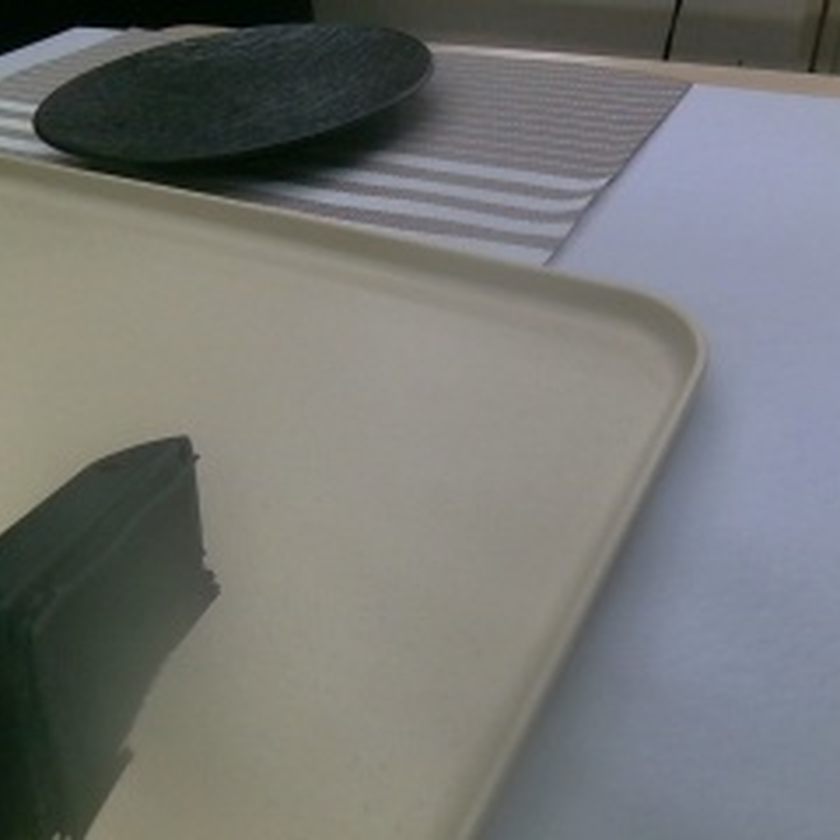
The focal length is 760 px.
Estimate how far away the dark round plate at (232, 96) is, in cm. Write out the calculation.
Actual size ≈ 19.9 cm
Edges: (40, 133), (428, 55)
Size in pixels = √((428 − 40)² + (133 − 55)²) = 396 px
Depth = focal length × actual size / size in pixels = 760 × 19.9 / 396 = 38.2 cm
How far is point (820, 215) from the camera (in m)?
0.288
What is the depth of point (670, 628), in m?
0.163
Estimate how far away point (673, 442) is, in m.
0.205
